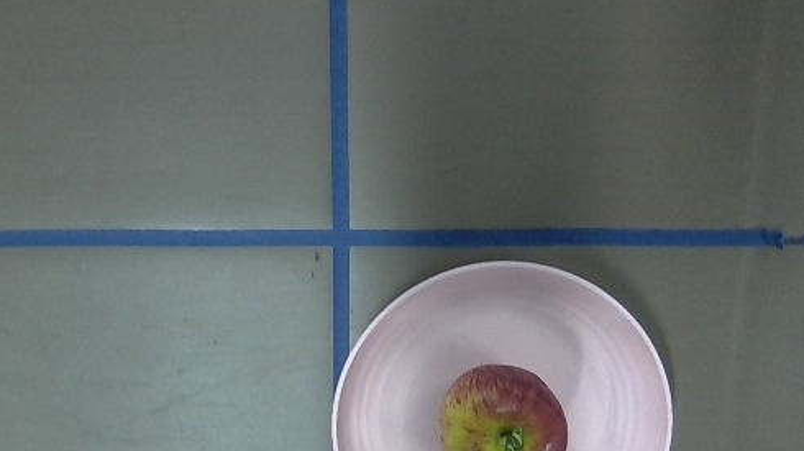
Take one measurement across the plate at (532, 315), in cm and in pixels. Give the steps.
Real size: about 20.0 cm
Edges: (332, 422), (671, 422)
Size in pixels = 671 - 332 = 339 px
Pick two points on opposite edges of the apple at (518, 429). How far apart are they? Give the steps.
Real size: about 6.7 cm
Edges: (440, 429), (566, 429)
Size in pixels = 566 - 440 = 126 px
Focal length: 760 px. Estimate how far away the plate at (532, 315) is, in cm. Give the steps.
Distance from the camera = focal length * real size / size in pixels = 760 * 20.0 / 339 = 44.8 cm
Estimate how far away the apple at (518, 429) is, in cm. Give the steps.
Distance from the camera = focal length * real size / size in pixels = 760 * 6.7 / 126 = 40.4 cm
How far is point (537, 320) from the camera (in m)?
0.456
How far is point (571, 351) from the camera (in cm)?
45.9
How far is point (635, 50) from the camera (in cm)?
42.7
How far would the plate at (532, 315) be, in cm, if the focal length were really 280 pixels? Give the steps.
Distance from the camera = focal length * real size / size in pixels = 280 * 20.0 / 339 = 16.5 cm
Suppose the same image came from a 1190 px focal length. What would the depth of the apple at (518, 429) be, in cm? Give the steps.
Distance from the camera = focal length * real size / size in pixels = 1190 * 6.7 / 126 = 63.3 cm
